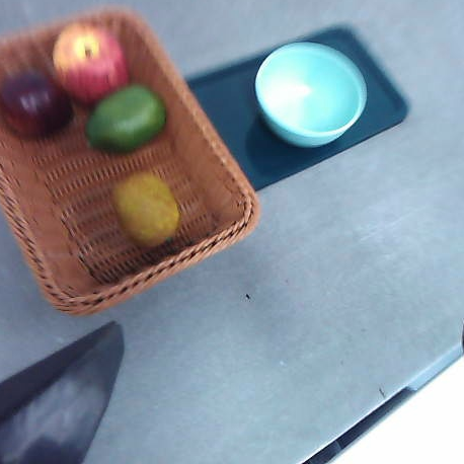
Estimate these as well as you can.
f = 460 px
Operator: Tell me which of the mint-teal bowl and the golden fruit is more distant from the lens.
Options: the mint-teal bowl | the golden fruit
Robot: the mint-teal bowl
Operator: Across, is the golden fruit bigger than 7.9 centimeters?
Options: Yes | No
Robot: No
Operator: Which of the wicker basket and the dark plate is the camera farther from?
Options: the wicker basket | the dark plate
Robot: the dark plate
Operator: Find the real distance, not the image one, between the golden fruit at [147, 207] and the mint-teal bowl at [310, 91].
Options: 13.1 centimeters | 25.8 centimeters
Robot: 25.8 centimeters
